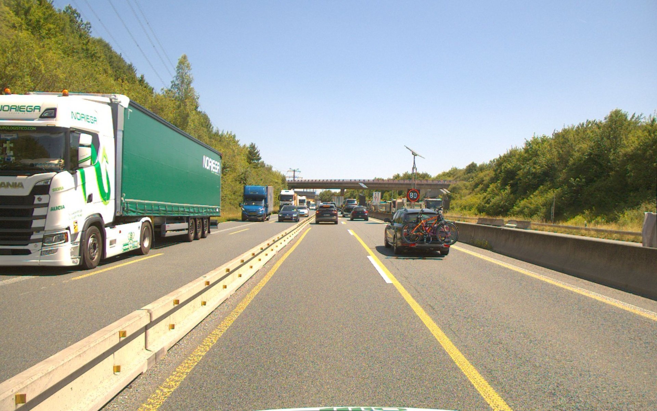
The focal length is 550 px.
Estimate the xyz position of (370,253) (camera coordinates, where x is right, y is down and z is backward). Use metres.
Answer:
(1.17, 1.57, -17.69)

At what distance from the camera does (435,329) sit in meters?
6.96

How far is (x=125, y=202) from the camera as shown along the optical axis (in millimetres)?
14689

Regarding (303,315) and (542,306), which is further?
(542,306)

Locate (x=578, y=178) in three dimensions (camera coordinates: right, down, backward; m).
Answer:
(31.89, -2.93, -71.95)

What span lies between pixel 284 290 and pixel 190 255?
7201 mm

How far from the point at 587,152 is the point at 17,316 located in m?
69.9

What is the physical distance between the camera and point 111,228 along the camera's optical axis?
13.7 m

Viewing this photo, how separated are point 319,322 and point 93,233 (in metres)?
8.11

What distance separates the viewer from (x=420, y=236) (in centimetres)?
1643

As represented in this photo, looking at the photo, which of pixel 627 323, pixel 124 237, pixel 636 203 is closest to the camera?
pixel 627 323

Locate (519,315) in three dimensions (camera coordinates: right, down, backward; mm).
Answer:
(2672, 1556, -7959)

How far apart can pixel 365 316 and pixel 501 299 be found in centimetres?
280

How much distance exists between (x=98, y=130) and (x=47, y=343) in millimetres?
8148

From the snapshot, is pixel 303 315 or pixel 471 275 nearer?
pixel 303 315

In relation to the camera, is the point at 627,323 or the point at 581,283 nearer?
the point at 627,323

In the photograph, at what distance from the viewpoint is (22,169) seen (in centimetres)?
1276

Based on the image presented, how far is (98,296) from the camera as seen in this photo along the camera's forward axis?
9224 mm

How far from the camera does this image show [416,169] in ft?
162

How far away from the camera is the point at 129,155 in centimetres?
1507

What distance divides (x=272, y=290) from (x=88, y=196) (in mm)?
5532

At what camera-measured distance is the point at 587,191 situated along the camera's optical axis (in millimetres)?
66506

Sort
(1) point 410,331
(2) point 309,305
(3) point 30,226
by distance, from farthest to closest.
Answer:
(3) point 30,226 > (2) point 309,305 > (1) point 410,331
